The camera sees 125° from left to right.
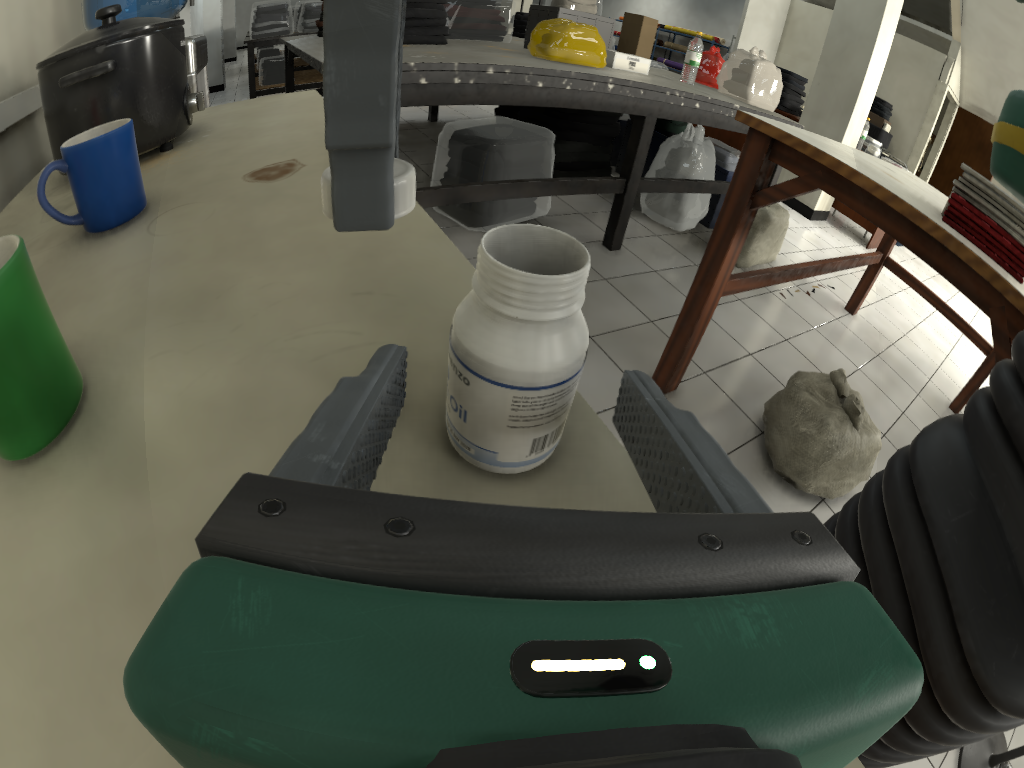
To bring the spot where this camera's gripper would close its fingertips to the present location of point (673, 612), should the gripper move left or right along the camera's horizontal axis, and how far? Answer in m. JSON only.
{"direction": "right", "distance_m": 0.021}

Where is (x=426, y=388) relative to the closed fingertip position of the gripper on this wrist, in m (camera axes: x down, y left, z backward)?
(0.002, 0.043, -0.045)

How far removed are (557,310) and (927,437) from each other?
0.38m

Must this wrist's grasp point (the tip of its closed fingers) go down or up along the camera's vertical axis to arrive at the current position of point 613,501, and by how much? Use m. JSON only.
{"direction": "down", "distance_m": 0.051}

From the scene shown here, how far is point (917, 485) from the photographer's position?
0.878 ft

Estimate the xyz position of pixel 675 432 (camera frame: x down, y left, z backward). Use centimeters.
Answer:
(1.5, -4.9, -13.5)

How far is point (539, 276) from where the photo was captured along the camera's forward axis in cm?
13.8

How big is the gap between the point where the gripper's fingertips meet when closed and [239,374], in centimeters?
14.9

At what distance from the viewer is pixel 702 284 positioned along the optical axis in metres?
1.21

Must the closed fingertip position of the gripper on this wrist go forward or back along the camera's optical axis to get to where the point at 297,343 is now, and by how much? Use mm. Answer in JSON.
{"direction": "forward", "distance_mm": 56}

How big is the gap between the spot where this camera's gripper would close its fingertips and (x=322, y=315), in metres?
0.14

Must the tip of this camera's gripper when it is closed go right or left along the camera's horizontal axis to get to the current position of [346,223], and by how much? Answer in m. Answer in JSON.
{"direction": "left", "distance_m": 0.066}

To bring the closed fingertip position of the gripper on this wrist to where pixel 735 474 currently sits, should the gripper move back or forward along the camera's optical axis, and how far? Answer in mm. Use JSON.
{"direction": "back", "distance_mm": 72}

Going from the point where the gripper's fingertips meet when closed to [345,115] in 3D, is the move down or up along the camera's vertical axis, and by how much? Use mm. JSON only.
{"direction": "up", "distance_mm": 94}

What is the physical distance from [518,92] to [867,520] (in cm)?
156.8

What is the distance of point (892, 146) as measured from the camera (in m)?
3.75

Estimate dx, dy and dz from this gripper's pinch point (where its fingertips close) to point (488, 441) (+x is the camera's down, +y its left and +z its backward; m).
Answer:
(0.022, 0.010, 0.003)

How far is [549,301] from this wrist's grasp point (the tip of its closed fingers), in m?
0.05

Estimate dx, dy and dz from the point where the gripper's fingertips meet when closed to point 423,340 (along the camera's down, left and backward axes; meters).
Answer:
(-0.025, 0.050, -0.071)

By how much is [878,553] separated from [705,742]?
1.291 ft
